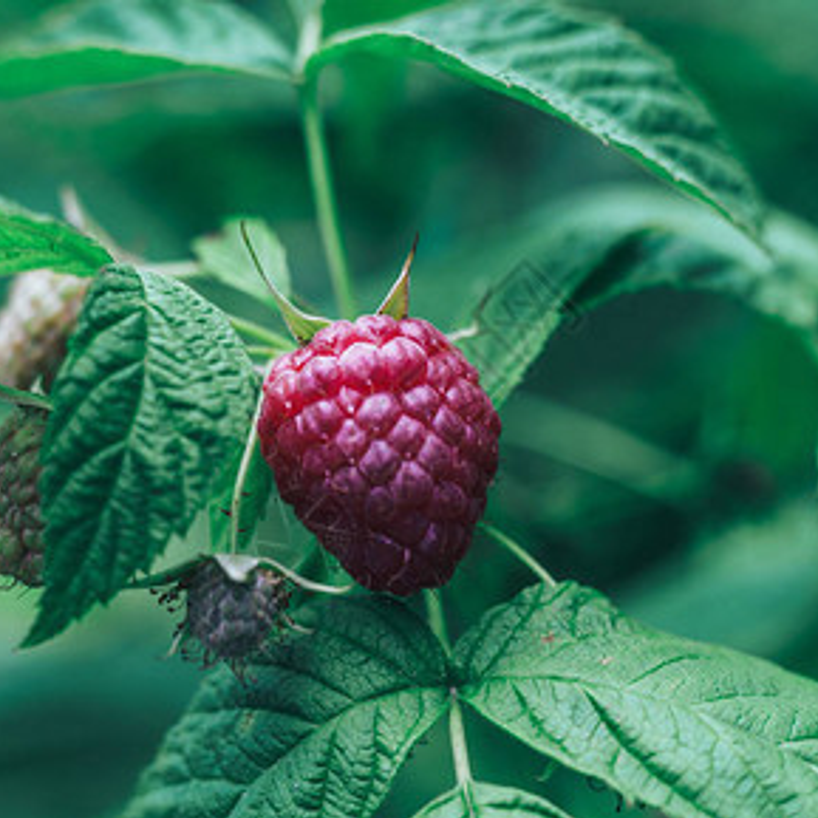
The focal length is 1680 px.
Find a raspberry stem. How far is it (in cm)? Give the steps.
Location: (242, 476)
Edge pixels: (230, 553), (258, 394)
Apparent size = √((258 − 230)² + (553 − 394)²) = 161 px
Real size ≈ 1.2 cm
Distance = focal length × real size / apparent size = 1680 × 1.2 / 161 = 12.5 cm
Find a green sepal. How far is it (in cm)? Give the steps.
Location: (284, 304)
Edge pixels: (242, 222), (309, 341)
Apparent size = √((309 − 242)² + (341 − 222)²) = 137 px
Real size ≈ 1.1 cm
Distance = focal length × real size / apparent size = 1680 × 1.1 / 137 = 13.5 cm
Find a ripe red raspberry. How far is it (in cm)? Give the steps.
Location: (383, 448)
Edge pixels: (341, 324), (428, 584)
Apparent size = √((428 − 341)² + (584 − 324)²) = 274 px
Real size ≈ 2.1 cm
Distance = focal length × real size / apparent size = 1680 × 2.1 / 274 = 12.9 cm
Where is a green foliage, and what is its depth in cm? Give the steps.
Location: (137, 434)
Edge pixels: (58, 632), (185, 287)
Apparent size = √((185 − 58)² + (632 − 287)²) = 368 px
Real size ≈ 2.5 cm
Distance = focal length × real size / apparent size = 1680 × 2.5 / 368 = 11.4 cm
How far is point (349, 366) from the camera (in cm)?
12.6
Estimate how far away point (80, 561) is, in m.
0.112
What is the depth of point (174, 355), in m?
0.120
